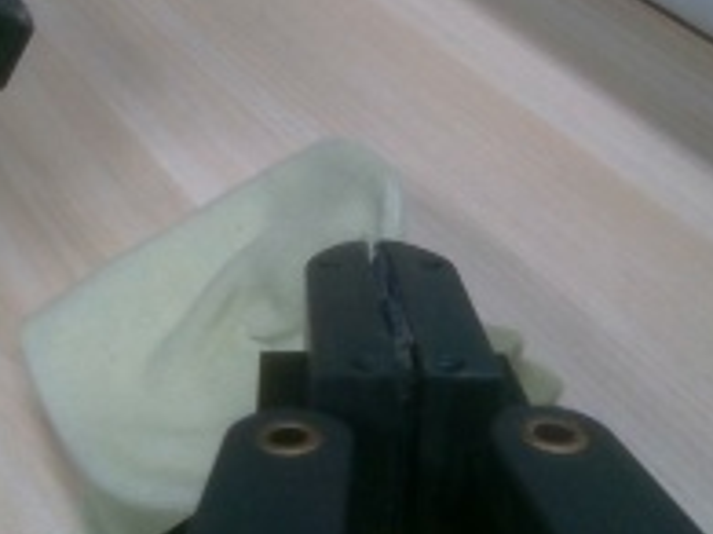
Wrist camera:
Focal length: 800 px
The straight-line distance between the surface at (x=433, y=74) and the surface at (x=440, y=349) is 0.155 m.
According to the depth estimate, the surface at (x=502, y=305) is 0.179 m from the camera.
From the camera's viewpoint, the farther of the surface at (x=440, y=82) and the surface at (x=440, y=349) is the surface at (x=440, y=82).
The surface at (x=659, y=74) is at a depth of 0.208 m.
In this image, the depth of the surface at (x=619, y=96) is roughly 0.206 m.
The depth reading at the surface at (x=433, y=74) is 0.217 m.
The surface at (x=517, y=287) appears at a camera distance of 0.181 m.
